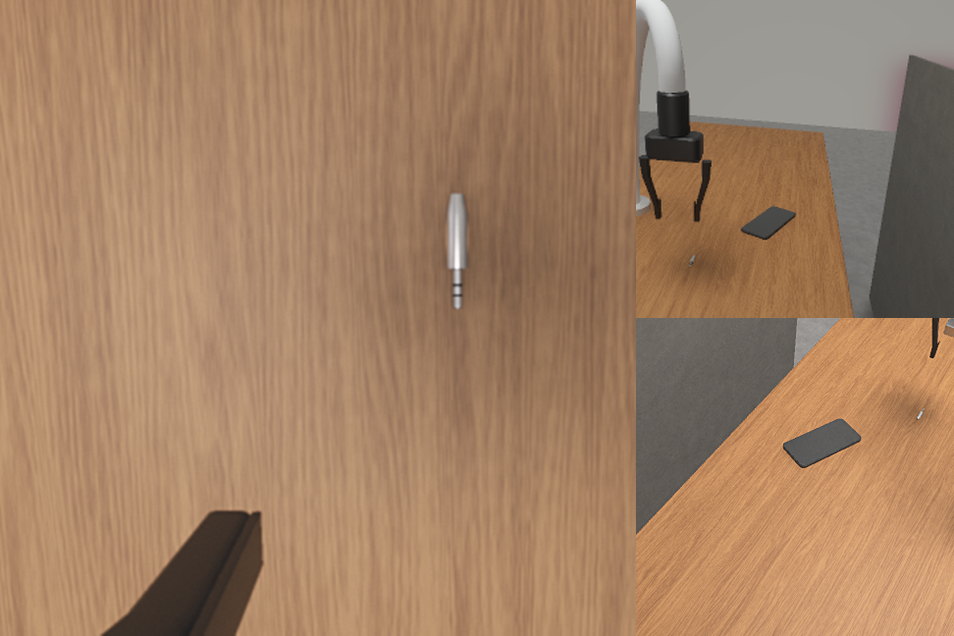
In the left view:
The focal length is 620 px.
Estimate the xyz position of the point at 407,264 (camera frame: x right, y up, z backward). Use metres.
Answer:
(0.031, 0.019, -0.213)

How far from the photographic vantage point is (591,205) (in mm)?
204

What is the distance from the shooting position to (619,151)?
0.660 feet

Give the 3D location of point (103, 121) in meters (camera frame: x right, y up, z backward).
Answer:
(-0.071, 0.066, -0.218)

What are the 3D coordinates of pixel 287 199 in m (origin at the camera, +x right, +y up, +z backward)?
(-0.010, 0.041, -0.215)

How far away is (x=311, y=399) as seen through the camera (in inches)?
8.75

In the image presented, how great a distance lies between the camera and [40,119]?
8.67 inches

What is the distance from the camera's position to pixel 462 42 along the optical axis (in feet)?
0.665

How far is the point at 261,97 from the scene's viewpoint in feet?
0.694

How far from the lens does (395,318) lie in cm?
21.6

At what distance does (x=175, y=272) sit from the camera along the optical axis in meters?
0.222

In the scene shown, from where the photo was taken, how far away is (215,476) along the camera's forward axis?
229 millimetres

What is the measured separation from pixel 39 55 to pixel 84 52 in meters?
0.015

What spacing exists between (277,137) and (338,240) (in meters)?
0.040
